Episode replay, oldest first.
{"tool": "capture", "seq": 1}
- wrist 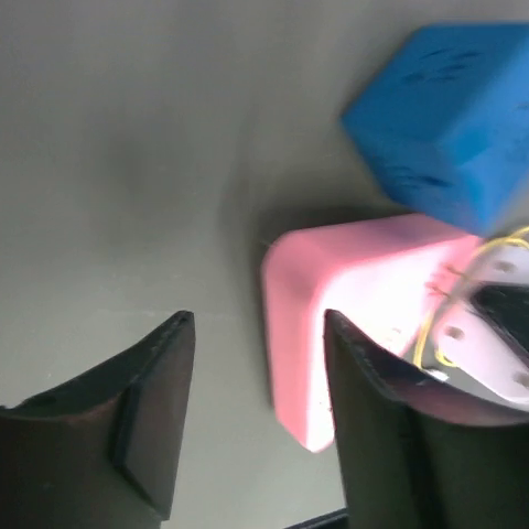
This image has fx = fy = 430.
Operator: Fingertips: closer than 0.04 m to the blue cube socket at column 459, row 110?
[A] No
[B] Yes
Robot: A
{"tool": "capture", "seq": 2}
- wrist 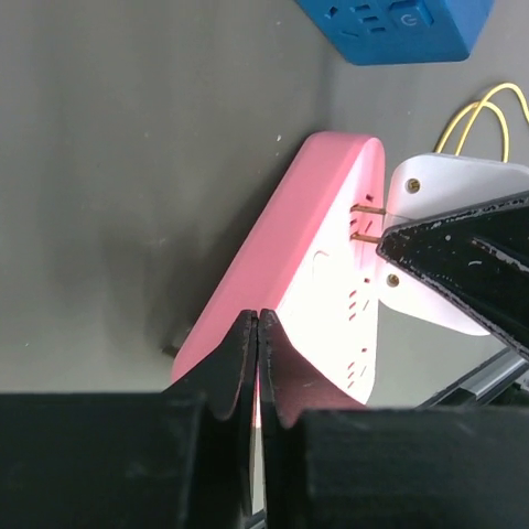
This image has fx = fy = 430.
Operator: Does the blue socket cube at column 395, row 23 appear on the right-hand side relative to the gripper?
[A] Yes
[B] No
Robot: A
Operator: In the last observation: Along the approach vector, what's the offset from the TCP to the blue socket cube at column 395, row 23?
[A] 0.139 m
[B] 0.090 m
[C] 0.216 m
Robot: B
